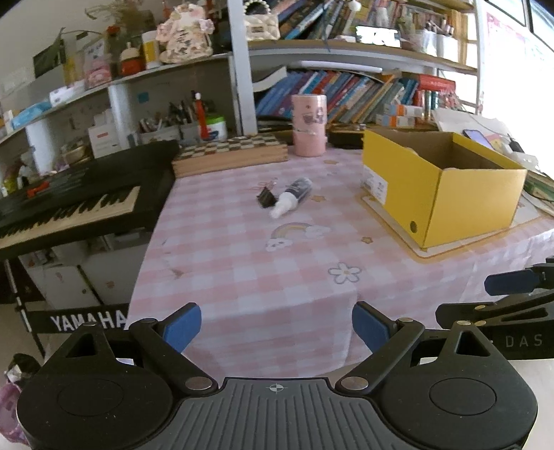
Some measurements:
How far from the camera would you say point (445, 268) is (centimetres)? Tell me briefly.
The depth of point (445, 268) is 30.3 centimetres.
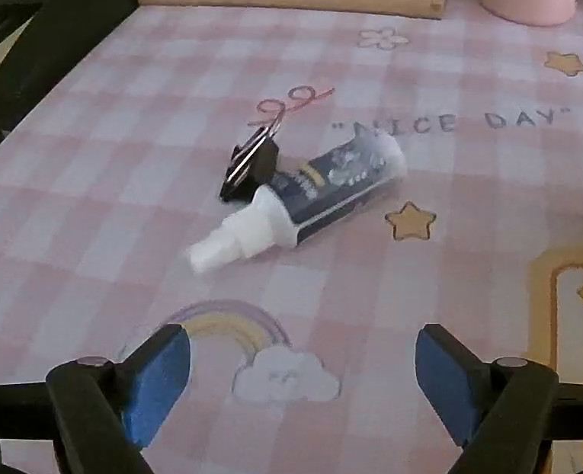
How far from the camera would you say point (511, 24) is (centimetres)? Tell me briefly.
The depth of point (511, 24) is 41.2 centimetres.
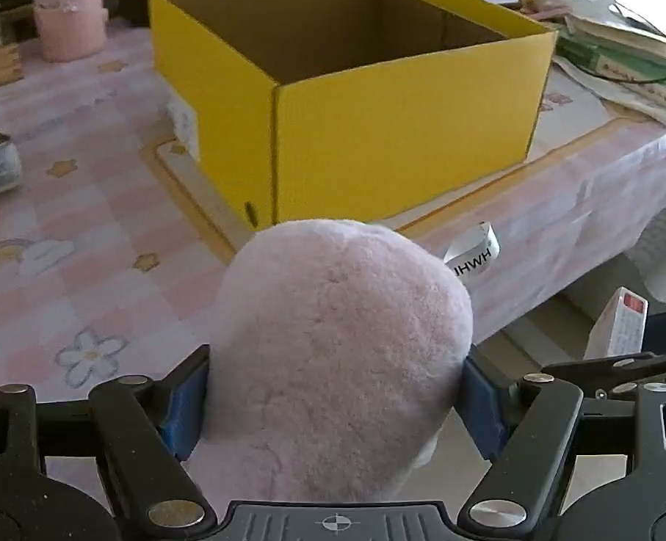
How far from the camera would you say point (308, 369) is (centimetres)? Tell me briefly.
The depth of point (308, 369) is 11.8 centimetres.
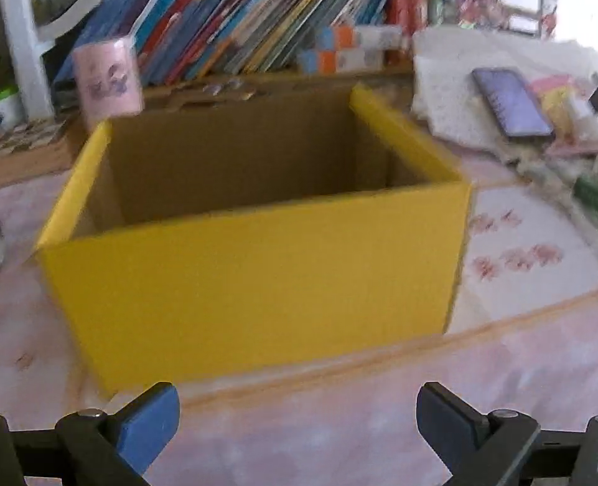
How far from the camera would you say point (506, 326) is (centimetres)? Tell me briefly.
The depth of point (506, 326) is 31.5 centimetres.
